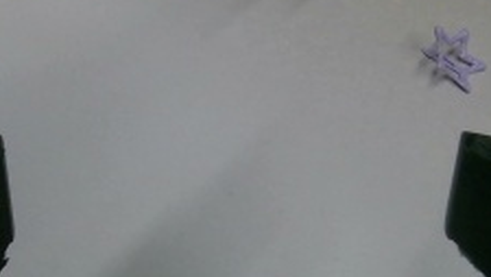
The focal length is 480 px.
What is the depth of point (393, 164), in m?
0.172
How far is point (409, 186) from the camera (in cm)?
16.7
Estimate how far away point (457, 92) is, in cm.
19.3
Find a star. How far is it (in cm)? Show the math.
Position in the image: (454, 59)
Edges: (434, 40), (481, 71)
Span in pixels = √((481 − 434)² + (71 − 40)²) = 56 px
True span ≈ 2.3 cm
Distance from the camera = focal length × true span ÷ span in pixels = 480 × 2.3 ÷ 56 = 19.7 cm
